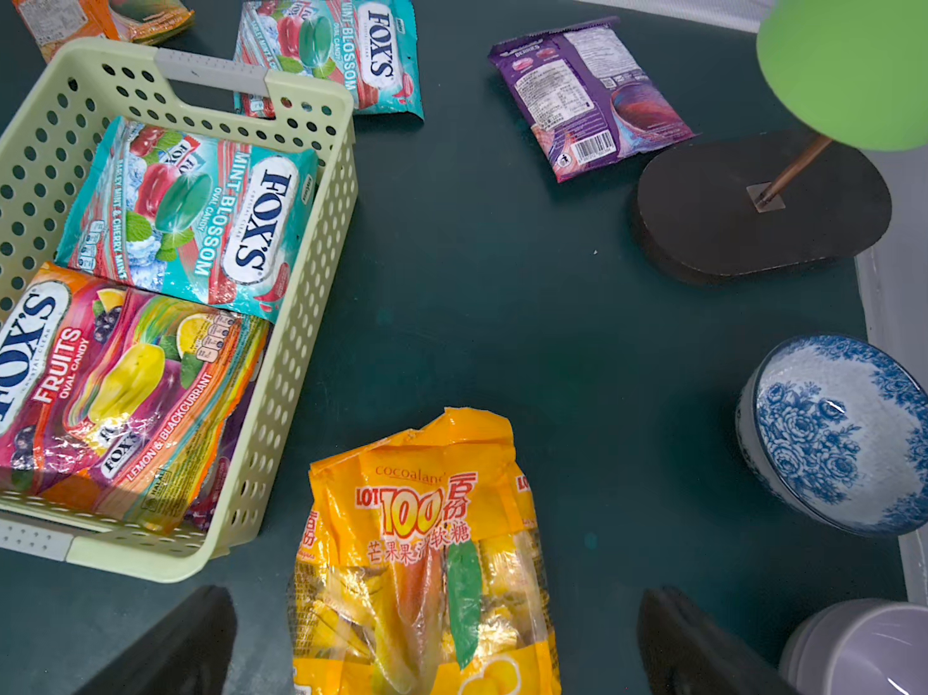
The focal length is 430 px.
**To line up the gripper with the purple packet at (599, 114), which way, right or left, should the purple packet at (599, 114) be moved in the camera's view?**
Left.

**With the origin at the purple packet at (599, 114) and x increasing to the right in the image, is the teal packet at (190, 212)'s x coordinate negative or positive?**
Negative.

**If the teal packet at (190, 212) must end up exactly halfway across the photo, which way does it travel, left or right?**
Right.

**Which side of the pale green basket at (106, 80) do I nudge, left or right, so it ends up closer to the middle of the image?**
Left.

